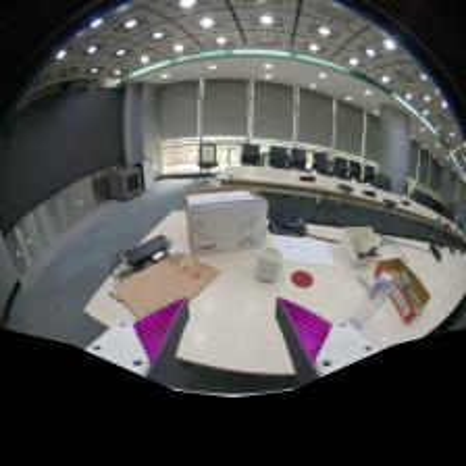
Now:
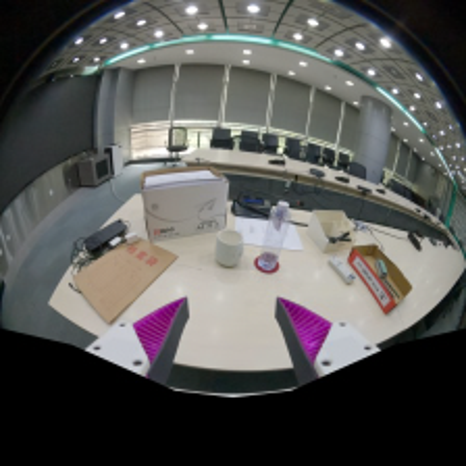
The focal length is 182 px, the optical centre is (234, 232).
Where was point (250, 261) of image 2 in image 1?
[288, 276]
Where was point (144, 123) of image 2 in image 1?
[173, 139]
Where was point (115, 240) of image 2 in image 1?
[158, 254]
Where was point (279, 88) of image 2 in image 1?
[303, 101]
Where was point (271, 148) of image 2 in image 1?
[299, 163]
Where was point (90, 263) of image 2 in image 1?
[132, 275]
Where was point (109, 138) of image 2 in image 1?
[139, 153]
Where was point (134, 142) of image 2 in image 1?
[164, 157]
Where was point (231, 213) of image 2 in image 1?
[269, 231]
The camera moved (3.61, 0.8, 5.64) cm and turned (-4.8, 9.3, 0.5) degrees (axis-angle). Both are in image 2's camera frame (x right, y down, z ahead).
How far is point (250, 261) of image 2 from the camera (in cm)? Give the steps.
Same point in image 1: (288, 276)
Lens distortion: small
Corrected for the turn = (288, 276) rotated by (4.8, -9.3, -0.5) degrees = (257, 259)
Parallax in x = 257 - 250 = 7 px, too small to triangulate
Estimated depth ~ 63.7 cm
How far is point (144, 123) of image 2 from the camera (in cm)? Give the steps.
Same point in image 1: (173, 139)
Lens distortion: too large to triangulate
Estimated depth ~ 406.0 cm
